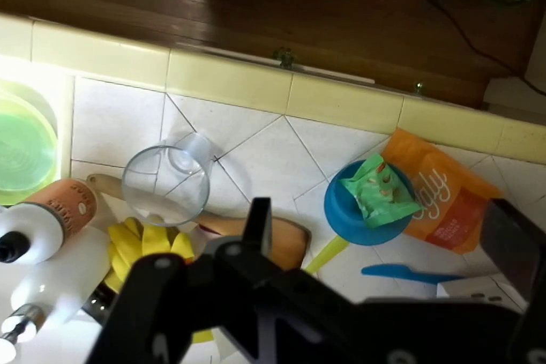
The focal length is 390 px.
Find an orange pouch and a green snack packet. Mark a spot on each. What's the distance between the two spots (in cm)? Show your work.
Orange pouch: at (454, 194), depth ≈ 54.5 cm
Green snack packet: at (375, 186), depth ≈ 50.6 cm
Offset across the image ≈ 11.7 cm
Depth offset = 54.5 − 50.6 = 3.9 cm
Straight-line distance = √(offset across the image² + depth offset²) = √(11.7² + 3.9²) = 12.3 cm
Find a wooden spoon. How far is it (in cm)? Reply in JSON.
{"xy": [290, 233], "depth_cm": 55.8}
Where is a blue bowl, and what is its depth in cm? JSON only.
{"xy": [342, 210], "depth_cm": 55.1}
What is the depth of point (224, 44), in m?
1.374
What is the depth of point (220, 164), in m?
0.539
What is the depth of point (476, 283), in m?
0.578
